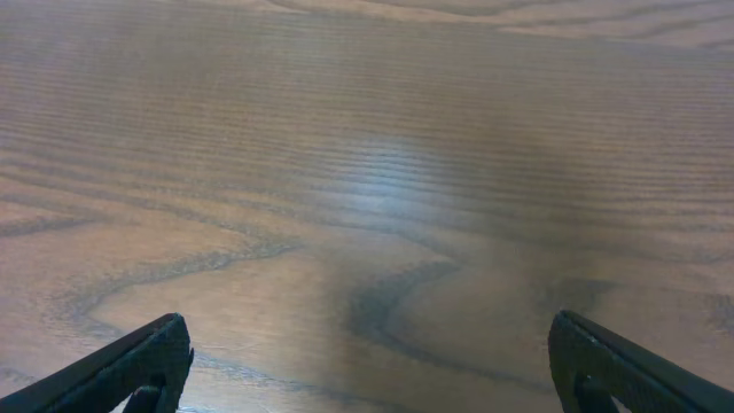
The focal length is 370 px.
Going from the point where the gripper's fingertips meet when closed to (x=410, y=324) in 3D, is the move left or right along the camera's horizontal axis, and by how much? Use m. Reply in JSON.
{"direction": "right", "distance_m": 0.022}

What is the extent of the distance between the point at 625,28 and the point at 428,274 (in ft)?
0.799

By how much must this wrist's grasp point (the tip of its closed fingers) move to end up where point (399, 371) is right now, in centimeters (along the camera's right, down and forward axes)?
(1.6, 3.9, 7.1)

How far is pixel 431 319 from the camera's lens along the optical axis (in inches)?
6.91

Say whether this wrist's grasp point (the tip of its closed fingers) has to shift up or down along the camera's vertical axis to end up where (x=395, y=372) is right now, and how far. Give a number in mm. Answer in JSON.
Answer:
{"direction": "down", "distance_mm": 40}

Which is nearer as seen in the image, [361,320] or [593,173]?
[361,320]

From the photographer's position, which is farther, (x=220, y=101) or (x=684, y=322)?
(x=220, y=101)

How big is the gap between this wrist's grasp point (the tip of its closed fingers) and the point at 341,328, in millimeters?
82

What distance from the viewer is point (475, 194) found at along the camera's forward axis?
20.6 cm

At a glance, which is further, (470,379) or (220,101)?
(220,101)

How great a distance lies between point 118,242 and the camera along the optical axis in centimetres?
19.1

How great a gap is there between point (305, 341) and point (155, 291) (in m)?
0.078

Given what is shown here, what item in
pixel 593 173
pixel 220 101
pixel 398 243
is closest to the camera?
pixel 398 243

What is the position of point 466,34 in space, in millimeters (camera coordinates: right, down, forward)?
(73, -121, 263)

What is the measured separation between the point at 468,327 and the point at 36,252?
0.219m

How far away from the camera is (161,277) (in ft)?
0.601

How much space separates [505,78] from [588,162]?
7.6 centimetres

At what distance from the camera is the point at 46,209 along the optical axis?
0.199 metres

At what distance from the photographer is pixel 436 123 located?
22.8 cm

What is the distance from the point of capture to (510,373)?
6.51 inches

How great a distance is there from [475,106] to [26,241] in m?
0.262

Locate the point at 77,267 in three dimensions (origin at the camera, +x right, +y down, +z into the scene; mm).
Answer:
(-144, 32, 185)

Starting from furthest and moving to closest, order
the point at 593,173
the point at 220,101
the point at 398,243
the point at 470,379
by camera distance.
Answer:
1. the point at 220,101
2. the point at 593,173
3. the point at 398,243
4. the point at 470,379

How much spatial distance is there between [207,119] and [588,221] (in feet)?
0.746

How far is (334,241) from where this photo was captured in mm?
193

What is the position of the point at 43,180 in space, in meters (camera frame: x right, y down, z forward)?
(-0.180, -0.014, 0.207)

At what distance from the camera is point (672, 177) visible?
21.2 cm
